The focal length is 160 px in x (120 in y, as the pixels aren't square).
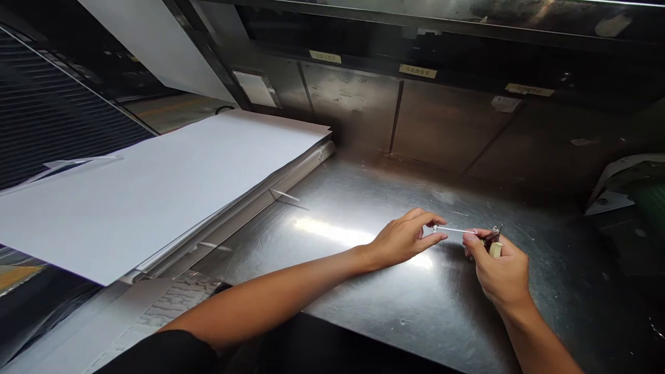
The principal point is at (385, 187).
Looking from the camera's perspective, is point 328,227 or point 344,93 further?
point 344,93

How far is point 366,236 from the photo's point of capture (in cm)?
35.2

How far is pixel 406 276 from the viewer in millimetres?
306

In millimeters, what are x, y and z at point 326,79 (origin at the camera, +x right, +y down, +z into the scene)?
(-144, -347, 401)

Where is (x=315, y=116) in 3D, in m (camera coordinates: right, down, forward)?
(-0.217, -0.287, 0.508)

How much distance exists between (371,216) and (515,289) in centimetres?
27.9

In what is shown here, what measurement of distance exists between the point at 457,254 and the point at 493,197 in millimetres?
251

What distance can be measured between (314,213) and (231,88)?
59.0 centimetres

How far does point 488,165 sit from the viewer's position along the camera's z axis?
515 mm

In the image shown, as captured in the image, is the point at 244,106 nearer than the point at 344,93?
No

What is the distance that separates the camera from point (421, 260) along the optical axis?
0.33 m

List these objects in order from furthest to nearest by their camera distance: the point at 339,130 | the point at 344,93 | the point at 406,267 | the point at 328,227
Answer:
the point at 339,130 > the point at 344,93 > the point at 328,227 > the point at 406,267

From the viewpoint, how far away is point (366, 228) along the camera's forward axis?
0.36 meters

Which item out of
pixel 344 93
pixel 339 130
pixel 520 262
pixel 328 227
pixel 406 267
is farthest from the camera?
pixel 339 130

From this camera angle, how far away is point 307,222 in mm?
363

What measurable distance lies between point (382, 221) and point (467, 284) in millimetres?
223

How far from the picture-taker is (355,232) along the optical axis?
0.35 m

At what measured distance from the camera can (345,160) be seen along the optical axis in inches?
20.94

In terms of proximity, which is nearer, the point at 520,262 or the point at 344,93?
the point at 520,262

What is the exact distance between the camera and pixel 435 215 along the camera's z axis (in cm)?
28.4

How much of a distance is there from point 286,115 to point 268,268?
571mm

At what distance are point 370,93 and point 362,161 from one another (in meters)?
0.23

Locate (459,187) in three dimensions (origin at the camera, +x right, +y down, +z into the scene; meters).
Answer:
(0.218, 0.001, 0.490)
